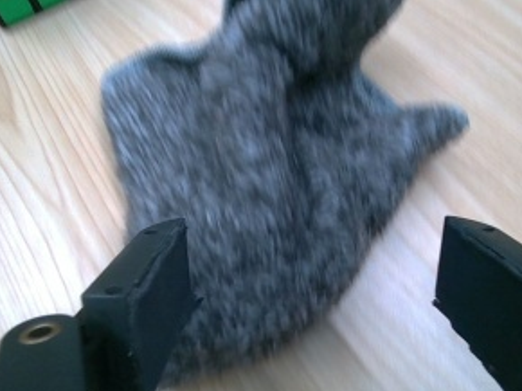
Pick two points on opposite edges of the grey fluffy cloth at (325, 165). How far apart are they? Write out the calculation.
Real size ≈ 12.7 cm
Edge pixels: (128, 208), (454, 138)
Size in the image = √((454 − 128)² + (208 − 138)²) = 333 px
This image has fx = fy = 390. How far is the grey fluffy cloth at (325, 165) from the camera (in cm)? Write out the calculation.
Depth = focal length × real size / size in the image = 390 × 12.7 / 333 = 14.9 cm
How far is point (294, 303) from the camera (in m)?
0.125
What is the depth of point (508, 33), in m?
0.214
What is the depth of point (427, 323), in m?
0.139
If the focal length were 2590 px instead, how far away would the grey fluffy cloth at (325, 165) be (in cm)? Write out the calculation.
Depth = focal length × real size / size in the image = 2590 × 12.7 / 333 = 98.8 cm
